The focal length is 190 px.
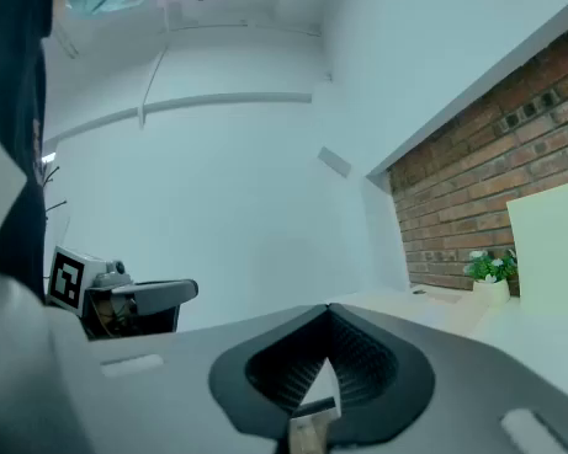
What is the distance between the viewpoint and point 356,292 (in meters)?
0.955

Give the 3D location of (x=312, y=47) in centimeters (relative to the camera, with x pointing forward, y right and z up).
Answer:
(120.8, 15.5, 156.2)

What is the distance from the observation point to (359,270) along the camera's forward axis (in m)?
0.966

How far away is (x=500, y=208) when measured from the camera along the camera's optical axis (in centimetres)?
33.5

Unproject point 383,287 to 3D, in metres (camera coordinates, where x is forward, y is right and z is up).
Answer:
(0.881, 0.520, -0.336)

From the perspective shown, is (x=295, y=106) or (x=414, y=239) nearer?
(x=414, y=239)

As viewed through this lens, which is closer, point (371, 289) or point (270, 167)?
point (371, 289)

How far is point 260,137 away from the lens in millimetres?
1132

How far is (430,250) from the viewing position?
0.690 meters

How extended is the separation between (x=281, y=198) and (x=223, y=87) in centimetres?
91.1

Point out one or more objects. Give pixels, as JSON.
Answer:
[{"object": "table", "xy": [547, 337]}]

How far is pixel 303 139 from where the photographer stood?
44.93 inches

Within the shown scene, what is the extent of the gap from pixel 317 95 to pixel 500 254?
1331 mm

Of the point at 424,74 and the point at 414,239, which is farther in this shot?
the point at 414,239

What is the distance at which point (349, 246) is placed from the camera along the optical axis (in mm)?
1012

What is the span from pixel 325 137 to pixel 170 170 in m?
0.966

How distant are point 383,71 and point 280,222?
3.034ft

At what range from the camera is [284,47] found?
119.7 cm
